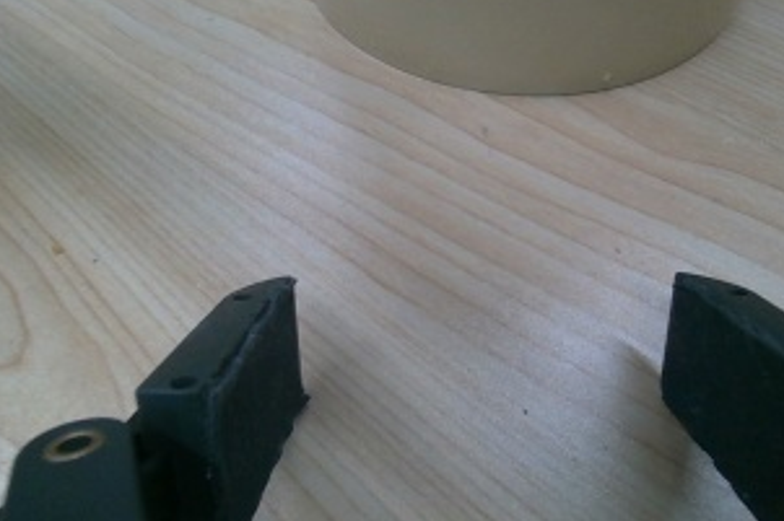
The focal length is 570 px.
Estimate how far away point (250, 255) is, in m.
0.121
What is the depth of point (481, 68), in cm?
13.9
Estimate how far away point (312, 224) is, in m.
0.125
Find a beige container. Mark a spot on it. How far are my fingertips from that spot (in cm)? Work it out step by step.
Where the fingertips would meet: at (479, 304), depth ≈ 11.2 cm
Beige container: at (520, 19), depth ≈ 12.7 cm
Ahead = object depth - fingertip depth = 12.7 - 11.2 = 1.5 cm
Right of the fingertips ≈ 1.0 cm
Down from the fingertips ≈ -6.3 cm
Distance = √(ahead² + right² + down²) = √(1.5² + 1.0² + (-6.3)²) = 6.6 cm
